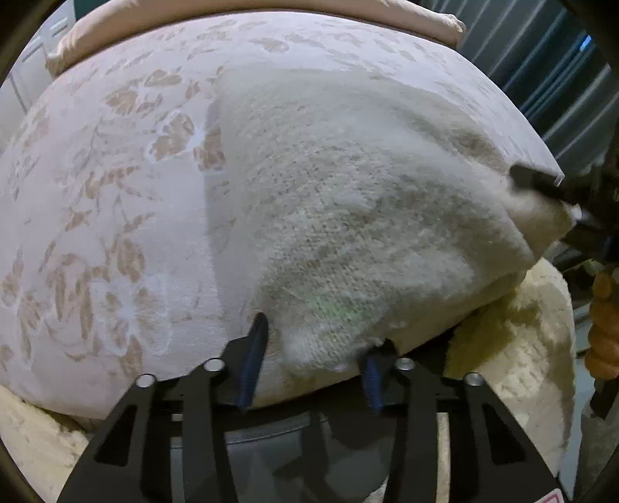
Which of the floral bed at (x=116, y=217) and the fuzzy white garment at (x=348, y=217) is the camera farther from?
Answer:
floral bed
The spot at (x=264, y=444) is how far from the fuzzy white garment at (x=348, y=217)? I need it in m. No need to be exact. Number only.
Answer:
0.17
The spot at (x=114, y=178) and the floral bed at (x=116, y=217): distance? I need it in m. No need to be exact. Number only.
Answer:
0.05
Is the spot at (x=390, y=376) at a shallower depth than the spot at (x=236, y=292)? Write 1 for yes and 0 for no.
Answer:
1
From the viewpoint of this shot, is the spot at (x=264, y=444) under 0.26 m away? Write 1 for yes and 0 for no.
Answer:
1
